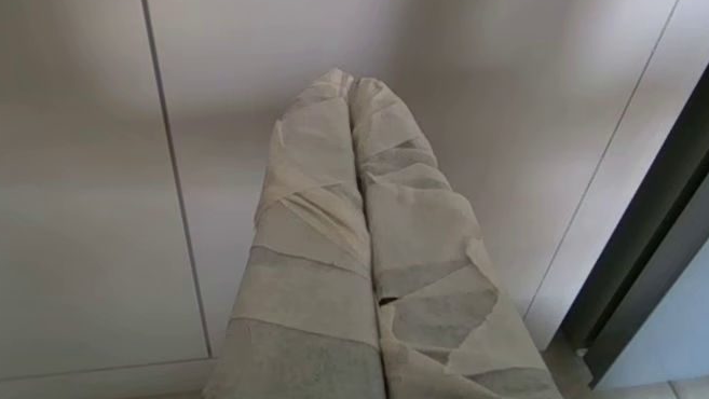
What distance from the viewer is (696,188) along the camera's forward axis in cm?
82.1

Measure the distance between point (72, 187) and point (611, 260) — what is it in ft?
2.306

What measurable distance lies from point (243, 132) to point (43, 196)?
0.667 feet

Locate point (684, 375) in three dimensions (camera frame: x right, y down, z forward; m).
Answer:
(0.496, 0.265, 1.141)

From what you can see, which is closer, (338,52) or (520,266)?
(338,52)

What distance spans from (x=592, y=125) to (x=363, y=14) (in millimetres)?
303

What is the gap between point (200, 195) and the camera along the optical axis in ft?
2.279

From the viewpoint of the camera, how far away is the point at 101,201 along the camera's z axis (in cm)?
66.9

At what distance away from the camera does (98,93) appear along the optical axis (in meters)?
0.559

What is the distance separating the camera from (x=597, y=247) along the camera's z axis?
941mm

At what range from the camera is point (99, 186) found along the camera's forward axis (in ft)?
2.134

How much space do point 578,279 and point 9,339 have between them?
29.46 inches

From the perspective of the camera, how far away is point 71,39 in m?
0.512

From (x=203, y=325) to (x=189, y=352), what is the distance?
0.077 metres

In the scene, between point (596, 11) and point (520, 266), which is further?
point (520, 266)

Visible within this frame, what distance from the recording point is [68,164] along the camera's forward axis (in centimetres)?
61.9

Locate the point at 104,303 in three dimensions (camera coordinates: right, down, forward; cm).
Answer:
(-29.9, 12.3, 82.1)

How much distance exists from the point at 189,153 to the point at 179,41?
5.31 inches

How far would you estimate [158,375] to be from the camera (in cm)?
100.1

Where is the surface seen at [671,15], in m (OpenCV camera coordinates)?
(0.277, -0.163, 0.635)

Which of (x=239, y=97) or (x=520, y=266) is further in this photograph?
(x=520, y=266)
